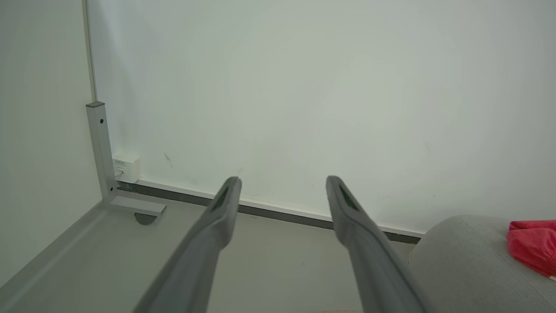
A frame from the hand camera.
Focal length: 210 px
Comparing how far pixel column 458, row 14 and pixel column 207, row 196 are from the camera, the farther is pixel column 207, row 196.
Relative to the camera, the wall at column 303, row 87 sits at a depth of 64 cm.
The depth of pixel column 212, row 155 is 75 cm.
